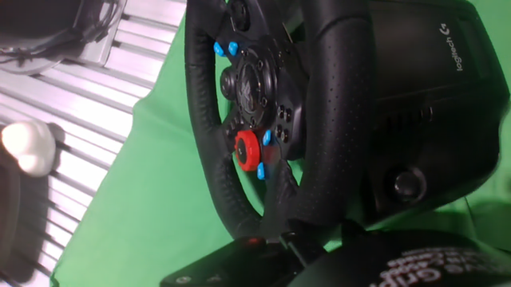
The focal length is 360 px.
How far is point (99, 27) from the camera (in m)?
0.55
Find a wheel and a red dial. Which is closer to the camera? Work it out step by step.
Wheel: pixel (325, 128), depth ≈ 19.0 cm
Red dial: pixel (247, 142), depth ≈ 29.2 cm
Depths: 19.0 < 29.2
Answer: wheel
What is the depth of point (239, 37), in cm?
30.4
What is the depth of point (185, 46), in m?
0.39
